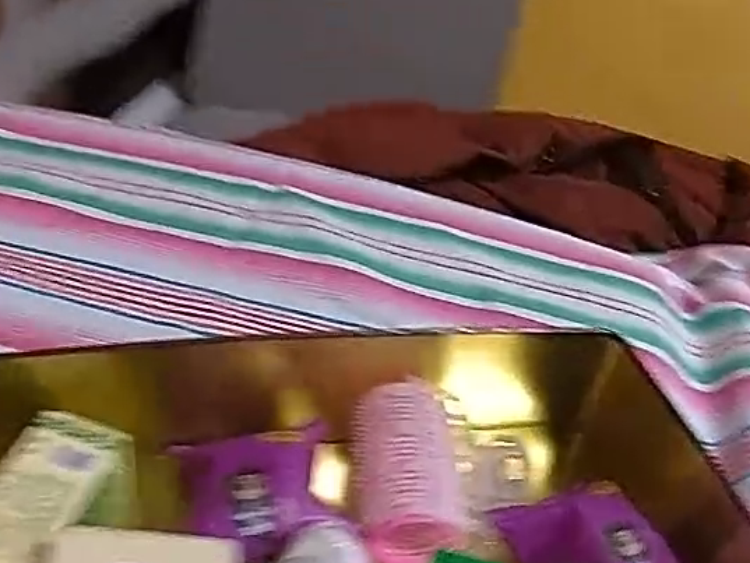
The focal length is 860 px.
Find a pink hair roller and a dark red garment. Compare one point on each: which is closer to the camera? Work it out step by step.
Pink hair roller: at (412, 512), depth ~ 27.3 cm
Dark red garment: at (598, 183), depth ~ 69.5 cm
Compare the depths: 27.3 < 69.5
Answer: pink hair roller
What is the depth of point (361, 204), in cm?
48.2
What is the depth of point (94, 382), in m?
0.293
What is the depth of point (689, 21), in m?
0.864
